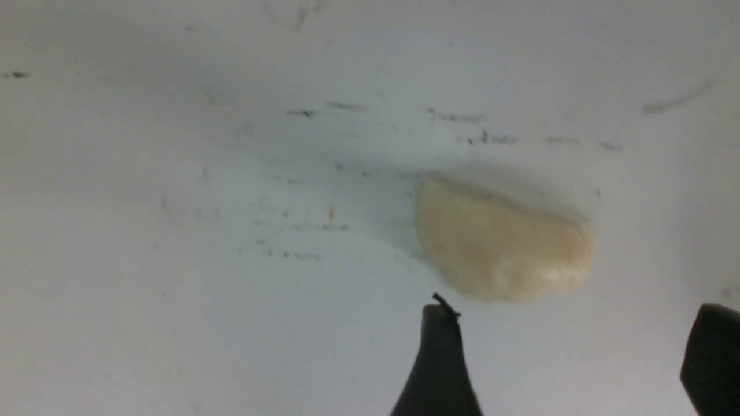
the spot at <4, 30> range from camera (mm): 142
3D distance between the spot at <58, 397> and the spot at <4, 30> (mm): 108
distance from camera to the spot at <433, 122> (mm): 163
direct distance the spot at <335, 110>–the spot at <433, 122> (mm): 31
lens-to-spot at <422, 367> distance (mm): 86
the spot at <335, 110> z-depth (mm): 158
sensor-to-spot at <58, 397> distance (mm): 160
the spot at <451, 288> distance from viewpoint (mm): 172
